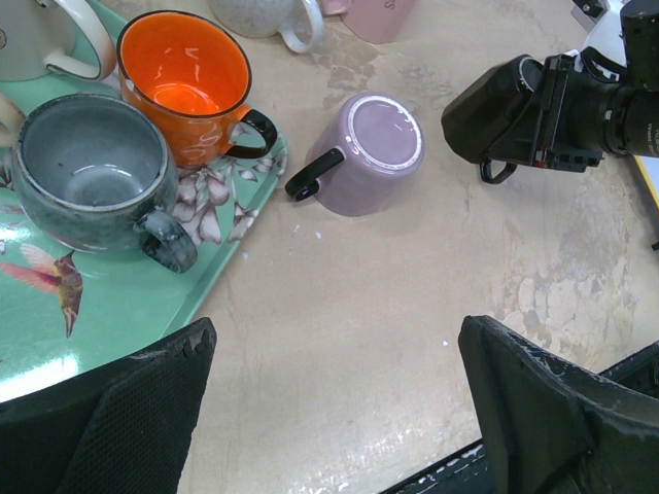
> Turn this photo 90° to the right: does the white mug at (x=9, y=36) end up above or below the black handle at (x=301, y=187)?
Above
> Hit the grey-blue mug at (x=95, y=175) from its right side, as seen in the image: would it move toward the picture's middle?
No
> From the camera's view, can you rule out the white mug at (x=9, y=36) being to the left of the black handle?
No
